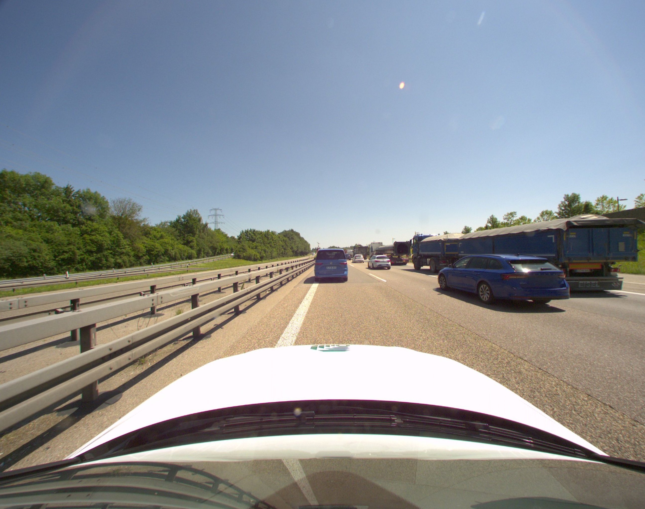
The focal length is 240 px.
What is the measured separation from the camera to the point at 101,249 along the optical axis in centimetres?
4093

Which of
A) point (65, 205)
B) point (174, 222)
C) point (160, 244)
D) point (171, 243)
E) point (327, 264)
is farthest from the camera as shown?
point (174, 222)

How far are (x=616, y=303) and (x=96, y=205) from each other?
2402 inches

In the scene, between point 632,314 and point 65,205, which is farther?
point 65,205

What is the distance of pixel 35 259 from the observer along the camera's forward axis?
30278mm

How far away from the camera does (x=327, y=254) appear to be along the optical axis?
531 inches

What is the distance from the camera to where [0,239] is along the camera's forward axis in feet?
93.2

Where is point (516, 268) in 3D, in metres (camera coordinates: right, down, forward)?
(4.92, 0.39, 6.26)

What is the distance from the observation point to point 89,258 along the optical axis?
38.2m

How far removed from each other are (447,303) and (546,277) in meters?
2.37

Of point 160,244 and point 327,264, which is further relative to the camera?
point 160,244

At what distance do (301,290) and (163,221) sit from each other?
82897mm

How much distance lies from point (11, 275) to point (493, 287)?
47271 mm

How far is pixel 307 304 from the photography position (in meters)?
7.52

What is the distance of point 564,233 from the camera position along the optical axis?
26.8 feet

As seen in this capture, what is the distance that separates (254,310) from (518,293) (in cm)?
693

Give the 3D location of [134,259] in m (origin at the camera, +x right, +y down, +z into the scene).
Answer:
(-39.70, 1.27, 49.70)

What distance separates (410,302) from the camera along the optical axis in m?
7.48

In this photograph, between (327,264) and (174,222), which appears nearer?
(327,264)

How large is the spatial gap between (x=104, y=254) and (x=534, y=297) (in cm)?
5488

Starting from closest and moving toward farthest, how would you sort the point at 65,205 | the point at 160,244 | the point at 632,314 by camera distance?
the point at 632,314, the point at 65,205, the point at 160,244

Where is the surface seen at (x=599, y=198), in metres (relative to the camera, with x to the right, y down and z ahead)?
(60.40, -11.98, 53.54)

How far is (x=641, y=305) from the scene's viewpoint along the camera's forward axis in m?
6.52
